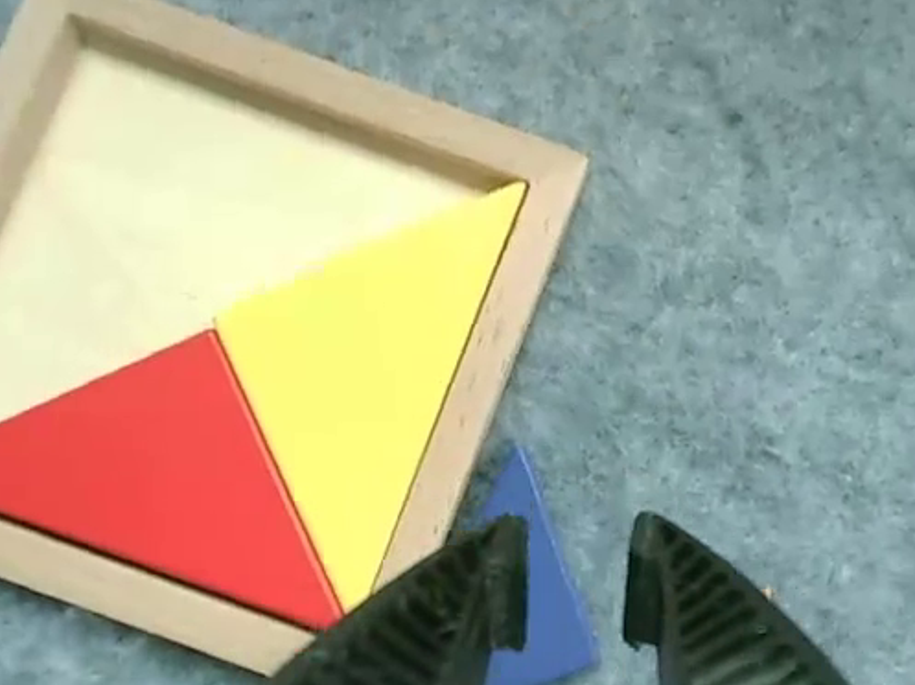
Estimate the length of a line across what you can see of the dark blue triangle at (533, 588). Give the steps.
Real span ≈ 4.7 cm
Endpoints: (521, 447), (542, 684)
Apparent span = sqrt((542 - 521)^2 + (684 - 447)^2) = 238 px
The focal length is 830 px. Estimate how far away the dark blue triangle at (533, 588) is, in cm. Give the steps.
Distance from the camera = focal length * real span / apparent span = 830 * 4.7 / 238 = 16.4 cm
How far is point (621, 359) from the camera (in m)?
0.18
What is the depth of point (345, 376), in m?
0.17
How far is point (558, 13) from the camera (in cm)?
18.1
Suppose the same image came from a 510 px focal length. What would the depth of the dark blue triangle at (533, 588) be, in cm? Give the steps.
Distance from the camera = focal length * real span / apparent span = 510 * 4.7 / 238 = 10.1 cm
